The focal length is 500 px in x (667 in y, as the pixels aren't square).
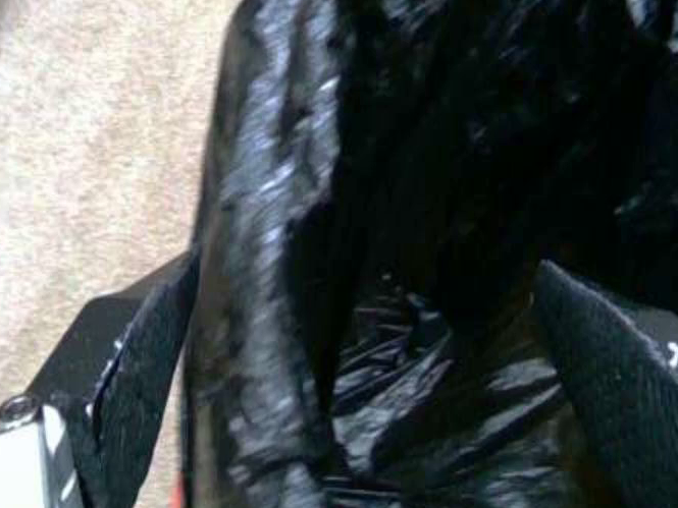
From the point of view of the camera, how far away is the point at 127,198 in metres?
0.377

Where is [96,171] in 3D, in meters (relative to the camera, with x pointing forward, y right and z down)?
(0.380, -0.187, -0.047)

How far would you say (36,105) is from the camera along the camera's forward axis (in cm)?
38.7

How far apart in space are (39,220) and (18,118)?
70 millimetres

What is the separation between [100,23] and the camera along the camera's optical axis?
1.380 ft

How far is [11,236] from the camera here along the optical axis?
1.157 ft

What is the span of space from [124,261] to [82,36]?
0.525 feet

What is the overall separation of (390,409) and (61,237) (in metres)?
0.254

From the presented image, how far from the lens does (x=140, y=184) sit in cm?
38.2

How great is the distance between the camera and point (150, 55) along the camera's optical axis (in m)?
0.420

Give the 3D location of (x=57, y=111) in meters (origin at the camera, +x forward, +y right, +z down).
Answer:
(0.389, -0.222, -0.084)

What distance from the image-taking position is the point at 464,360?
0.331 metres

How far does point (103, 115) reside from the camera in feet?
1.297

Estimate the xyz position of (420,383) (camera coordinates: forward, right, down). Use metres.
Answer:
(0.331, 0.054, 0.065)

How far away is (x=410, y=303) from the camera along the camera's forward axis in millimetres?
340
